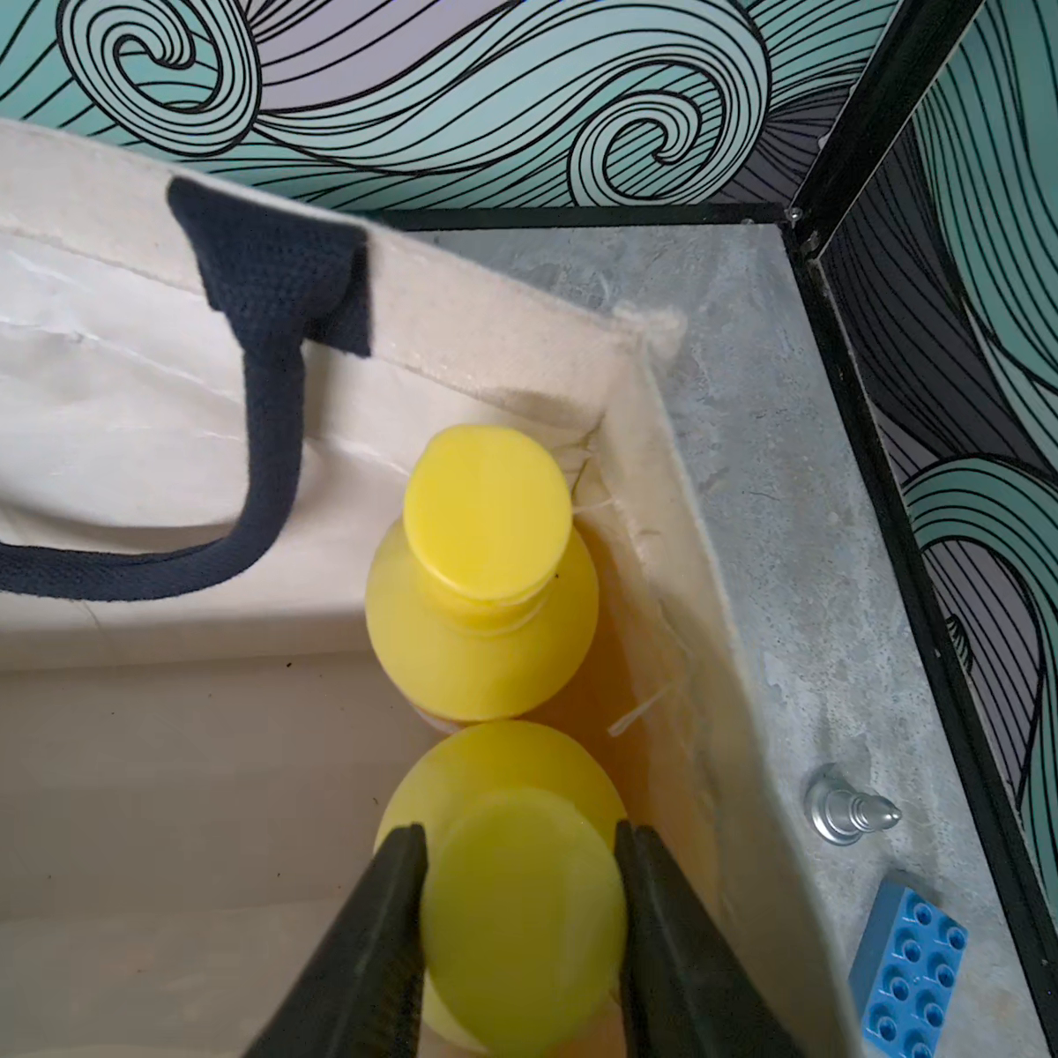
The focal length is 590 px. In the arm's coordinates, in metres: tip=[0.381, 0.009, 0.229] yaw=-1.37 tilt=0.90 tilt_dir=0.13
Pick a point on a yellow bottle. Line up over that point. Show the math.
Yellow bottle: at (485, 585)
Where the gripper would land: (513, 862)
Error right in the picture ~ -0.007 m
Error up in the picture ~ 0.038 m
Picture right, in the arm's axes = (cos(yaw), sin(yaw)) = (cos(-1.37), sin(-1.37)) = (0.199, -0.980)
Picture up, in the arm's axes = (-sin(yaw), cos(yaw)) = (0.980, 0.199)
Move = error right * picture right + error up * picture up = -0.007 * (0.199, -0.980) + 0.038 * (0.980, 0.199) = (0.036, 0.014) m
New position = tip + move = (0.381, 0.009) + (0.036, 0.014) = (0.417, 0.023) m
Distance to move = sqrt(0.036**2 + 0.014**2) = 0.039 m
Lined up before moving (within 0.02 m)? 0.039 >= 0.02, so no
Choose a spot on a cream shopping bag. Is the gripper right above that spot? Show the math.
Cream shopping bag: at (38, 740)
Where the gripper would land: (513, 862)
Error right in the picture ~ -0.210 m
Error up in the picture ~ 0.036 m
Picture right, in the arm's axes = (cos(yaw), sin(yaw)) = (cos(-1.37), sin(-1.37)) = (0.199, -0.980)
Picture up, in the arm's axes = (-sin(yaw), cos(yaw)) = (0.980, 0.199)
Move = error right * picture right + error up * picture up = -0.210 * (0.199, -0.980) + 0.036 * (0.980, 0.199) = (-0.007, 0.213) m
New position = tip + move = (0.381, 0.009) + (-0.007, 0.213) = (0.374, 0.222) m
Distance to move = sqrt((-0.007)**2 + 0.213**2) = 0.213 m
Lined up (within 0.02 m)? 0.213 >= 0.02, so no
